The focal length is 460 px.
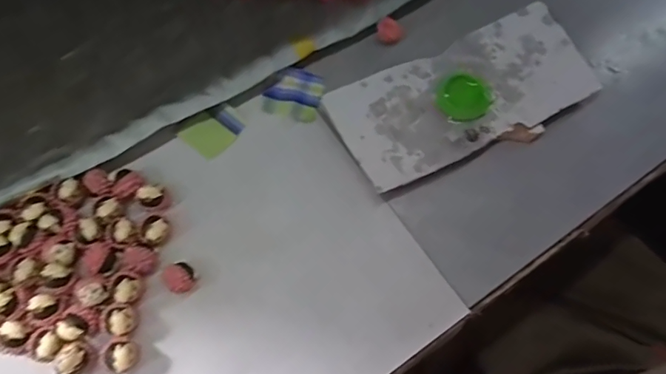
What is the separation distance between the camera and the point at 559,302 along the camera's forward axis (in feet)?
1.707

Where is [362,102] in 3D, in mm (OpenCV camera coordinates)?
(21, -61, 328)

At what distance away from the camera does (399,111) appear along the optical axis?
0.323 meters

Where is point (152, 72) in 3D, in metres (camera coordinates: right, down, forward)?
(-0.133, -0.084, 0.336)

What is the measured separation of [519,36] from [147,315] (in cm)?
33.2

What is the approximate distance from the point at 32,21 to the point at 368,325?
1.136ft

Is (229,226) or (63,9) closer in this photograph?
(229,226)

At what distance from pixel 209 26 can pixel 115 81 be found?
0.081 m

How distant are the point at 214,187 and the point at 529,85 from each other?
0.240m

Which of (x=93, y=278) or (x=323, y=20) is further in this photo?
(x=323, y=20)

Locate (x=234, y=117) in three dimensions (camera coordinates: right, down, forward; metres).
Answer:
(-0.073, -0.052, 0.339)

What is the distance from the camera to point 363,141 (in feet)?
1.031

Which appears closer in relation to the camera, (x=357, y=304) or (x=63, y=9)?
(x=357, y=304)

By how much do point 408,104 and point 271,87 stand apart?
0.105 metres

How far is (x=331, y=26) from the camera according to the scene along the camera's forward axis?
0.356 m

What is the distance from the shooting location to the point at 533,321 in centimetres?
48.8

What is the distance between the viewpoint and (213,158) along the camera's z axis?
12.94 inches

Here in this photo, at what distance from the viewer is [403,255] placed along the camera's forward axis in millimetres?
305

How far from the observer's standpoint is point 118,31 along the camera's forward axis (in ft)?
1.148

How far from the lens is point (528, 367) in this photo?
0.449 m

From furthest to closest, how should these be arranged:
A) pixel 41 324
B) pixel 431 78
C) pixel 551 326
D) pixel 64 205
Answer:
pixel 551 326 → pixel 431 78 → pixel 64 205 → pixel 41 324

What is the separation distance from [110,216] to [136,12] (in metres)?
0.166

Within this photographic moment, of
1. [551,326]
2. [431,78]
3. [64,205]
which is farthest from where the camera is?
[551,326]
